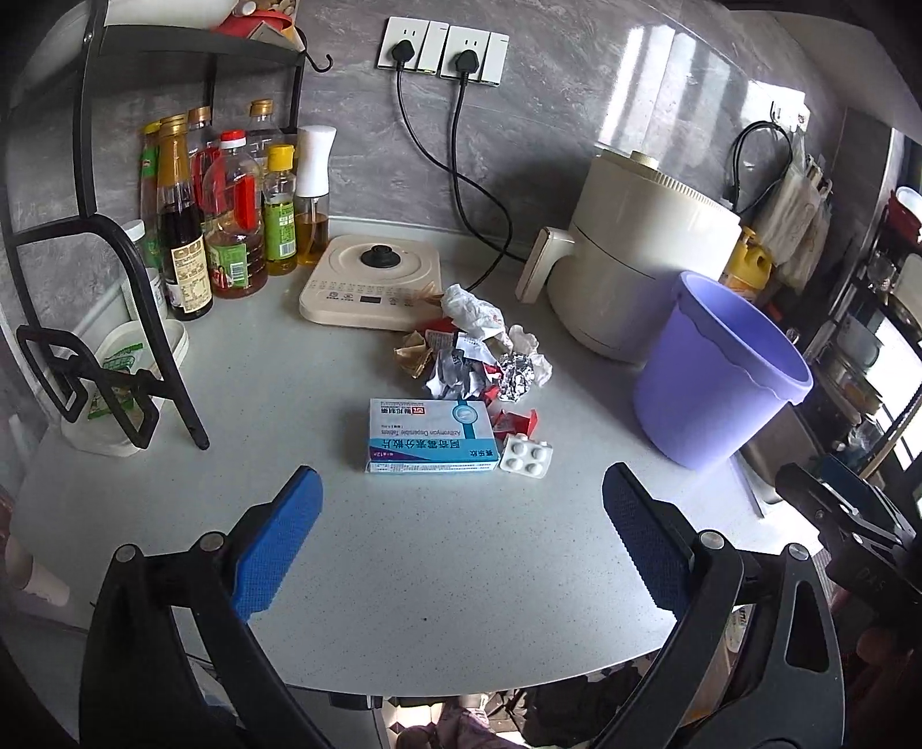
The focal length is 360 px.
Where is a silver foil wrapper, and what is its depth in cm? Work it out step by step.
Location: (517, 367)
Edge pixels: (516, 353), (516, 400)
Size in the image = 400 - 353 = 47 px
Real size ~ 4.7 cm
Depth = focal length * real size / size in the image = 360 * 4.7 / 47 = 36.0 cm
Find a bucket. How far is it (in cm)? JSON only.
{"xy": [721, 370], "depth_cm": 25.2}
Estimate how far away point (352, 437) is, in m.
0.289
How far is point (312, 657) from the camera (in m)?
0.153
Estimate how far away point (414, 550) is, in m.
0.229
